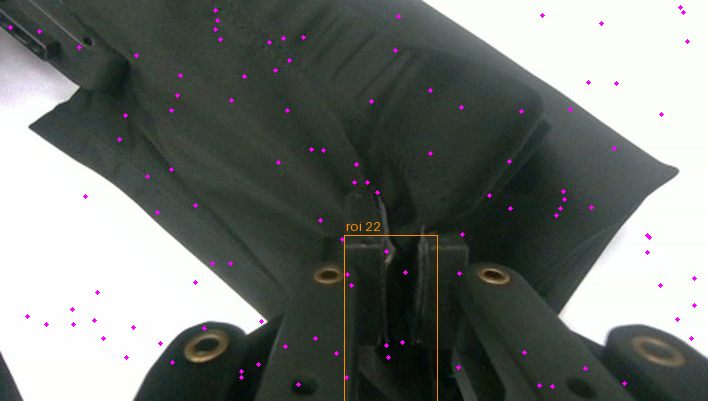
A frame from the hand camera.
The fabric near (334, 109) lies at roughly 0.107 m from the camera.
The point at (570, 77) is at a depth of 0.148 m.
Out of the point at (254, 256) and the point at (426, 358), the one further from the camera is the point at (254, 256).
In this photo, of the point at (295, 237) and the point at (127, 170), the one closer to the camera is the point at (295, 237).
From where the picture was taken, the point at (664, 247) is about 0.119 m away.
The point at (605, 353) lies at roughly 0.055 m from the camera.
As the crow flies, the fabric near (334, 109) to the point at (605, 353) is 0.084 m.
